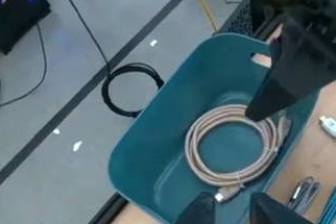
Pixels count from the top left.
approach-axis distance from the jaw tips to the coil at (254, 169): 0.343 m.
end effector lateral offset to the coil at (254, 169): Right: 0.068 m.
